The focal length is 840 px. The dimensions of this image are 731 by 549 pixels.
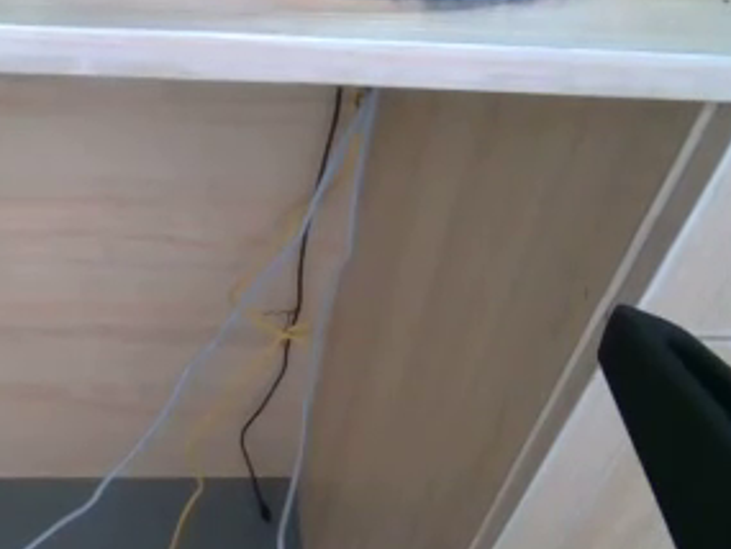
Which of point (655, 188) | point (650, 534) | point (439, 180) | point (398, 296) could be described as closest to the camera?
point (655, 188)

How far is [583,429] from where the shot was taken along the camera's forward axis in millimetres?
493

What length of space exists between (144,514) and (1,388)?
270 mm

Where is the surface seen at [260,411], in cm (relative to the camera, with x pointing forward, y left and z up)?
(113.9, 14.3, -18.6)

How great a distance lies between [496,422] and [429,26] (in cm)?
30.8

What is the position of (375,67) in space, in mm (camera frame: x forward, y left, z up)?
(319, -2, 73)

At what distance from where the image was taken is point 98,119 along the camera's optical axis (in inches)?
32.76

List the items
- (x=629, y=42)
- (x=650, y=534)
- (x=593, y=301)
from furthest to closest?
(x=650, y=534)
(x=593, y=301)
(x=629, y=42)

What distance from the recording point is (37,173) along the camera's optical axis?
0.857 m

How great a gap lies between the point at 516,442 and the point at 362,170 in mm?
412

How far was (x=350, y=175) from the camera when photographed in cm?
89.2

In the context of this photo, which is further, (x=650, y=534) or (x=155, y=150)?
(x=155, y=150)

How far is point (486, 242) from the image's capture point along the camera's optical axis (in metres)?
0.597

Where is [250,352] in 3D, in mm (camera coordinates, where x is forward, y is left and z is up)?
(1066, 146, -99)

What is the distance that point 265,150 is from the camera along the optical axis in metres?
0.886

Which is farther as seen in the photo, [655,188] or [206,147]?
[206,147]

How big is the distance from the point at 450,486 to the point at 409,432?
4.00 inches

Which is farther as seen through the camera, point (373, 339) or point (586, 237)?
point (373, 339)

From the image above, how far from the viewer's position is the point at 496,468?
0.565m

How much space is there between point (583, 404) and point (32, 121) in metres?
0.603

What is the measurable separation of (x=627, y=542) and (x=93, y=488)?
0.809 metres

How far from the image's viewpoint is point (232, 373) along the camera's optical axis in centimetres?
108.6

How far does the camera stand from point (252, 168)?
2.942ft
